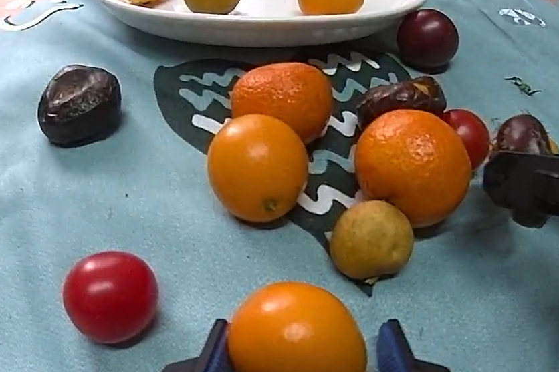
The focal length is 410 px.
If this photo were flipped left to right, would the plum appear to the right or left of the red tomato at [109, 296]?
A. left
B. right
A.

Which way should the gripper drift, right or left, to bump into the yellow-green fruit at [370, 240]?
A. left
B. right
B.

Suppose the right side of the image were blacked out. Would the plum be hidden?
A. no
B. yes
B.

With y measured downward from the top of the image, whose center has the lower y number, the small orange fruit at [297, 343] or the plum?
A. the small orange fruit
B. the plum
B.

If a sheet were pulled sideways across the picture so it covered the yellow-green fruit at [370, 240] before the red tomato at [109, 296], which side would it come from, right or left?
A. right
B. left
A.

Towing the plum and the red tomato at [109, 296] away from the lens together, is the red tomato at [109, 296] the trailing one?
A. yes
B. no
A.

